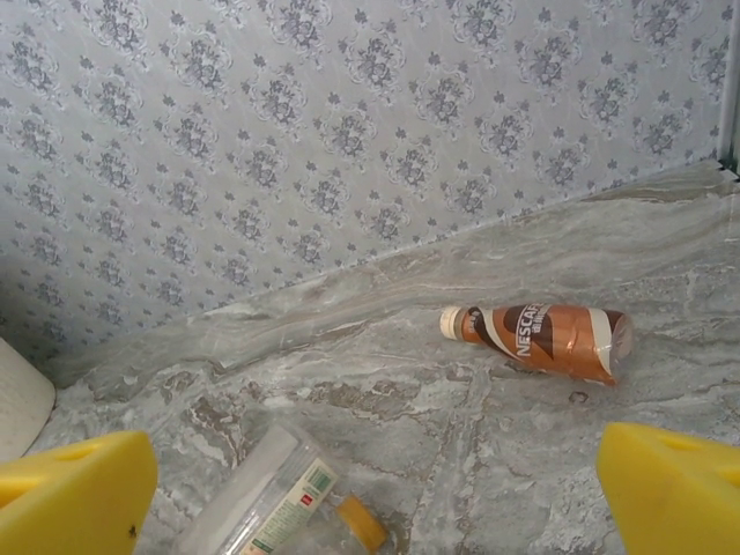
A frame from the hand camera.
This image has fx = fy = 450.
Relative to the camera, the spot at pixel 58,493 sits at a depth of 6.8 centimeters.
Relative to the camera, the spot at pixel 519,224 sits at a depth of 55.5 centimeters.
Relative to the camera, the spot at pixel 53,475 sits at a depth of 7.1 centimeters.
Relative to the camera, the spot at pixel 430,259 sits at a depth of 56.8 centimeters.
